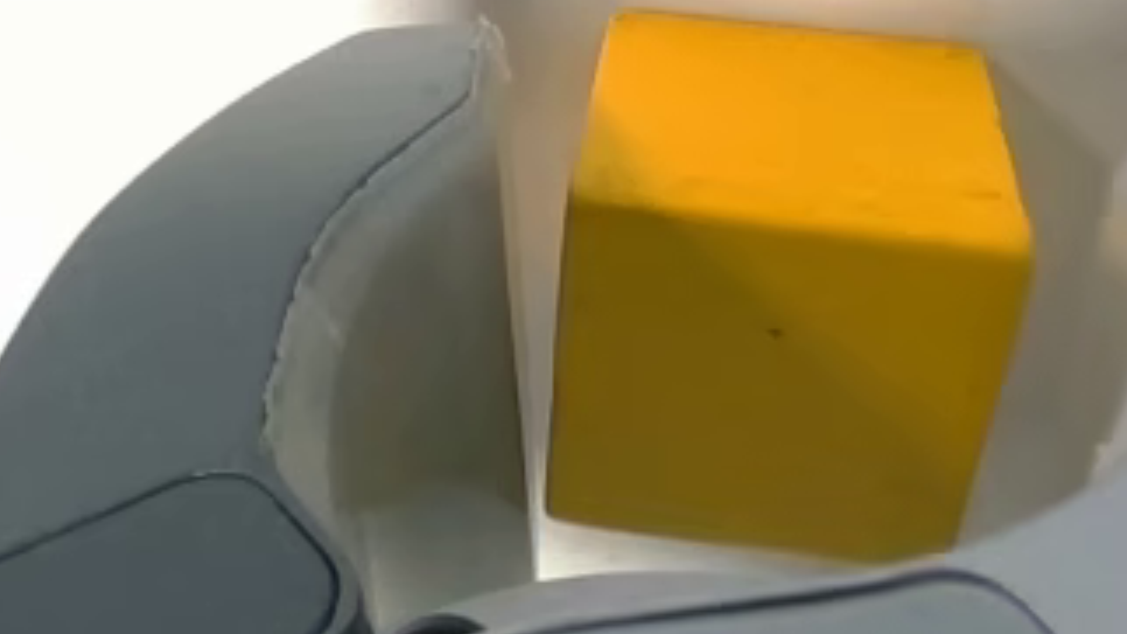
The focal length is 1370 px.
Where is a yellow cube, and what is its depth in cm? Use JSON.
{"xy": [796, 267], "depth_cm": 12.2}
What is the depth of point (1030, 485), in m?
0.18
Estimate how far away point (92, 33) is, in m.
0.17
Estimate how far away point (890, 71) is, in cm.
14.2
